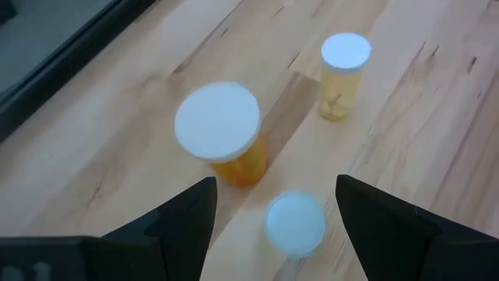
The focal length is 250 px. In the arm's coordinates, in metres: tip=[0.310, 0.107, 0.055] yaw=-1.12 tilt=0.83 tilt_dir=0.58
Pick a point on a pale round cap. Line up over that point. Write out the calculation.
Pale round cap: pixel (295, 223)
Where the gripper would land: (275, 190)
Error right in the image ≈ 0.007 m
Error up in the image ≈ -0.015 m
Image right, in the arm's axes = (cos(yaw), sin(yaw)) = (cos(-1.12), sin(-1.12)) = (0.436, -0.900)
Image up, in the arm's axes = (-sin(yaw), cos(yaw)) = (0.900, 0.436)
Move = error right × image right + error up × image up = 0.007 × (0.436, -0.900) + (-0.015) × (0.900, 0.436) = (-0.010, -0.013) m
Target = tip + move = (0.310, 0.107) + (-0.010, -0.013) = (0.300, 0.094) m
Length of the move = √((-0.010)² + (-0.013)²) = 0.016 m
Already lined up (within 0.02 m)? 0.016 < 0.02, so yes
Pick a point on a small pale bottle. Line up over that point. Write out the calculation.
Small pale bottle: pixel (345, 63)
Where the gripper would land: (275, 190)
Error right in the image ≈ 0.042 m
Error up in the image ≈ 0.068 m
Image right, in the arm's axes = (cos(yaw), sin(yaw)) = (cos(-1.12), sin(-1.12)) = (0.436, -0.900)
Image up, in the arm's axes = (-sin(yaw), cos(yaw)) = (0.900, 0.436)
Move = error right × image right + error up × image up = 0.042 × (0.436, -0.900) + 0.068 × (0.900, 0.436) = (0.080, -0.008) m
Target = tip + move = (0.310, 0.107) + (0.080, -0.008) = (0.390, 0.099) m
Length of the move = √(0.080² + (-0.008)²) = 0.080 m
Already lined up (within 0.02 m)? 0.080 ≥ 0.02, so no
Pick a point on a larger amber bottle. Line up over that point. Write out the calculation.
Larger amber bottle: pixel (218, 128)
Where the gripper would land: (275, 190)
Error right in the image ≈ -0.027 m
Error up in the image ≈ 0.033 m
Image right, in the arm's axes = (cos(yaw), sin(yaw)) = (cos(-1.12), sin(-1.12)) = (0.436, -0.900)
Image up, in the arm's axes = (-sin(yaw), cos(yaw)) = (0.900, 0.436)
Move = error right × image right + error up × image up = -0.027 × (0.436, -0.900) + 0.033 × (0.900, 0.436) = (0.018, 0.039) m
Target = tip + move = (0.310, 0.107) + (0.018, 0.039) = (0.328, 0.146) m
Length of the move = √(0.018² + 0.039²) = 0.043 m
Already lined up (within 0.02 m)? 0.043 ≥ 0.02, so no
